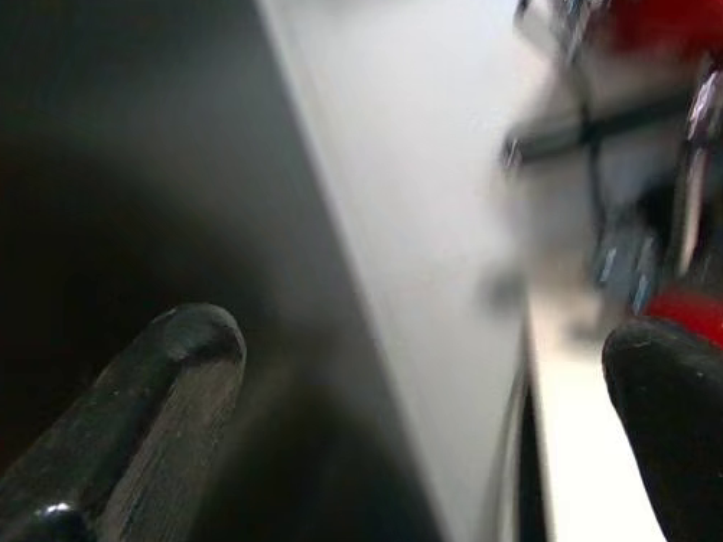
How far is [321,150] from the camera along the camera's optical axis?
55.5 centimetres

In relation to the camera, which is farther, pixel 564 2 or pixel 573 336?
pixel 573 336

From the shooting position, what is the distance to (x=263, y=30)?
1.650 ft

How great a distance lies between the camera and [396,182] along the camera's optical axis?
55.0 centimetres

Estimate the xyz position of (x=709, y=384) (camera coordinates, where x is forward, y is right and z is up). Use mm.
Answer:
(73, 44, -14)

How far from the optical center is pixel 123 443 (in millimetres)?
63

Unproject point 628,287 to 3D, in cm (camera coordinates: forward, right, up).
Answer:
(34.5, 15.9, -1.0)

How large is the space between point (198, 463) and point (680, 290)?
1.107 feet

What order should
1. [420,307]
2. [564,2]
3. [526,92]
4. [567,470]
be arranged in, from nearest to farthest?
[567,470] < [564,2] < [526,92] < [420,307]

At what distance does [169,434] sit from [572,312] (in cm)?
43.9

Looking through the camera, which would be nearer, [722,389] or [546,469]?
[722,389]

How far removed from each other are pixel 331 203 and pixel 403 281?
0.105 metres

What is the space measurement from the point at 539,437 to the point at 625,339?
0.252 metres

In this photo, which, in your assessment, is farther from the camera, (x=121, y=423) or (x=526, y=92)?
(x=526, y=92)

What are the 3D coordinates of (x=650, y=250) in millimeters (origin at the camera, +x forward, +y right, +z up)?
(341, 170, 12)

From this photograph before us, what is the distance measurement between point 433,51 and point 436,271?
20.3cm

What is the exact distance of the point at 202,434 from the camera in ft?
0.278

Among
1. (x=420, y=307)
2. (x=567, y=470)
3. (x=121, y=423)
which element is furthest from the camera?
(x=420, y=307)

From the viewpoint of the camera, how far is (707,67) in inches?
12.11

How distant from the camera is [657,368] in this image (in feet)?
0.274

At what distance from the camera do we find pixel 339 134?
0.546 metres

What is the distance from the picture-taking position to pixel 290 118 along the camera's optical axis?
49.4 cm

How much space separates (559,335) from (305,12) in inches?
13.76
